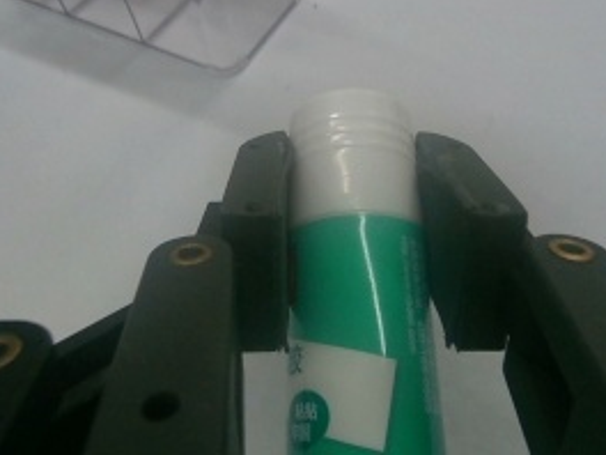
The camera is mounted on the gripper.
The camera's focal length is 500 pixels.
How far should the ribbed white cap located at (352, 139) move left/right, up/down and forward/back, in the camera's frame, to reach where the green-and-white glue stick located at (361, 348) is? Answer in mm.
=> 0 millimetres to the right / 35 millimetres down / 19 millimetres back
In the robot's view, is the ribbed white cap located at (352, 139) narrower than 10 millimetres? Reply YES or NO.
=> NO
